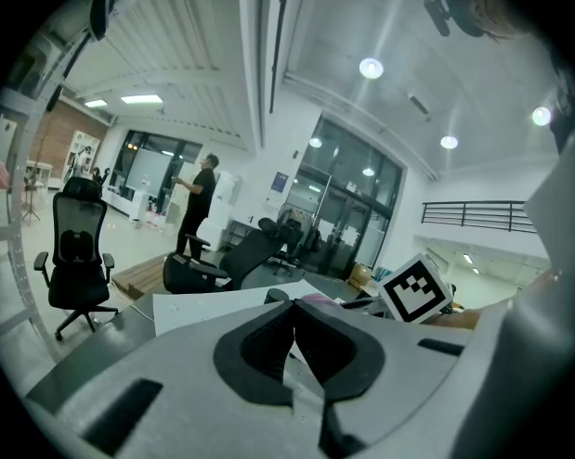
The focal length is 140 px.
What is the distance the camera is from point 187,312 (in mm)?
290

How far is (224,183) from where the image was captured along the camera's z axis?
278.9 cm

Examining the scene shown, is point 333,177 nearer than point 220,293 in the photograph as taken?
No

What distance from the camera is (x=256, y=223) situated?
10.651 ft

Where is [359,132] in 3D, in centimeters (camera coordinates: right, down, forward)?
(215.7, -298.3, 350.8)

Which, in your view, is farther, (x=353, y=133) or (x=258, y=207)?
(x=353, y=133)

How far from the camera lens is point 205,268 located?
74.1 centimetres

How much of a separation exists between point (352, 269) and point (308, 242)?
5.651ft

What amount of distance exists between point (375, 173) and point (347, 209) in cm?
166.0

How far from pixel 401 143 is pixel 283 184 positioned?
13.080 feet

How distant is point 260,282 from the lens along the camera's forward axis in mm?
2254

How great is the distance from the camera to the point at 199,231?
262.2 cm

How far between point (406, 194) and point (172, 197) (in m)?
6.62

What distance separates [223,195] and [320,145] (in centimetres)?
292.0

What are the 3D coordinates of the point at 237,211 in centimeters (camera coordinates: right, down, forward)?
(-116.5, -41.2, 315.9)

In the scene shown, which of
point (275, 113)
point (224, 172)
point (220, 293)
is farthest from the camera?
point (275, 113)

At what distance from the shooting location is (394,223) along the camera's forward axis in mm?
3883

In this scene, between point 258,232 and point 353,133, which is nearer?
point 258,232

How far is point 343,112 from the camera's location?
319.5 cm

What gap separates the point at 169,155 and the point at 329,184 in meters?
4.56

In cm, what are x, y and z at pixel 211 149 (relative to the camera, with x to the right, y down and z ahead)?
(-185.6, -195.0, 293.6)

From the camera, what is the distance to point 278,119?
3.11 meters

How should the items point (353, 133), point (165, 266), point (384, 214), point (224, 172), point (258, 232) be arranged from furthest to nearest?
point (384, 214) → point (353, 133) → point (224, 172) → point (258, 232) → point (165, 266)
